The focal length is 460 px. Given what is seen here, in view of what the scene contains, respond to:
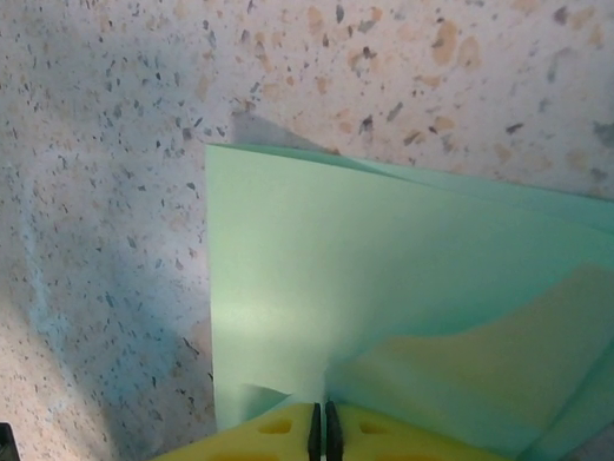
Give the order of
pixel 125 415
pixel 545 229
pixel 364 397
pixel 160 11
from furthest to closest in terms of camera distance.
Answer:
1. pixel 125 415
2. pixel 160 11
3. pixel 364 397
4. pixel 545 229

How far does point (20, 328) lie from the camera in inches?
7.96

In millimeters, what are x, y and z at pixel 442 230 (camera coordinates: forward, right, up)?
(70, 21, 0)

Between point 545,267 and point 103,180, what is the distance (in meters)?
0.118

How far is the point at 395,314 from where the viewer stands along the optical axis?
77 mm

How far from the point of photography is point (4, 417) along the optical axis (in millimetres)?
246

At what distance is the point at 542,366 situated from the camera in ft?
0.205

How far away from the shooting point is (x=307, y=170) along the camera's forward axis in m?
0.085

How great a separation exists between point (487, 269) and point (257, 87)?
0.179 ft

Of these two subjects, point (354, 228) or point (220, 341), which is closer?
point (354, 228)

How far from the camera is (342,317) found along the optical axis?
0.085 metres

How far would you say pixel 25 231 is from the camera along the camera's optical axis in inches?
6.98

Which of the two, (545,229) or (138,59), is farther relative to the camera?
(138,59)

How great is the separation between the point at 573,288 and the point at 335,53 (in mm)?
52

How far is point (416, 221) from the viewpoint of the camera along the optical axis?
73 mm

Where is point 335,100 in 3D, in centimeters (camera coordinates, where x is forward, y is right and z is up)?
(8.0, 0.5, 2.2)

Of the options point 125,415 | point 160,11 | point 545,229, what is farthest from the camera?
point 125,415

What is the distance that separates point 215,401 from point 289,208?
59mm

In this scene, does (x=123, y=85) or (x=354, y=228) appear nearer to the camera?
(x=354, y=228)

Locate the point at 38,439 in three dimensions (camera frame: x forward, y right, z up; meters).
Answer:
(0.217, -0.129, -0.100)

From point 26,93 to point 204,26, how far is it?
92 millimetres

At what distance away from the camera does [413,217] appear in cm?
7.3

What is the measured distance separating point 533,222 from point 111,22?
0.109 m
